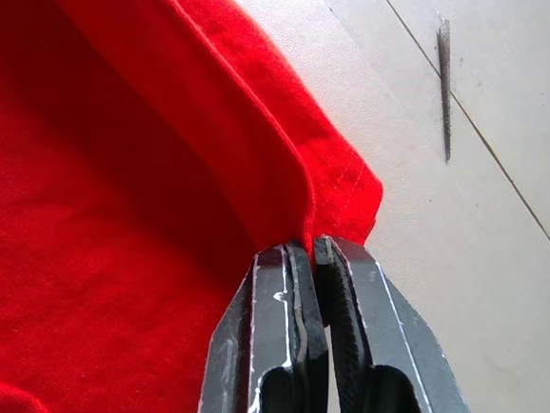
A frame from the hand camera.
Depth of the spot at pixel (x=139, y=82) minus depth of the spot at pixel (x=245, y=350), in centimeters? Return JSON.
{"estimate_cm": 4.1}
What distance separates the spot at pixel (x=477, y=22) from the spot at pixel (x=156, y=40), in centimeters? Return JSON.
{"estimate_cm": 16.5}
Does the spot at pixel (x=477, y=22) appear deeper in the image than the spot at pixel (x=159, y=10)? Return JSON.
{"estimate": true}
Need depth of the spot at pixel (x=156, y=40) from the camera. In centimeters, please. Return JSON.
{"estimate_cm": 9.4}
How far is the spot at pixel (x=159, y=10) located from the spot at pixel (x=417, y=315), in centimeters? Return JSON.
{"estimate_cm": 9.0}
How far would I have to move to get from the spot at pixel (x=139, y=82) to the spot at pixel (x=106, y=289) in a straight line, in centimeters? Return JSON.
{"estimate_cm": 5.7}
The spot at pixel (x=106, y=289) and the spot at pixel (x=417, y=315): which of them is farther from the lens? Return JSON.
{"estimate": "spot at pixel (x=106, y=289)"}
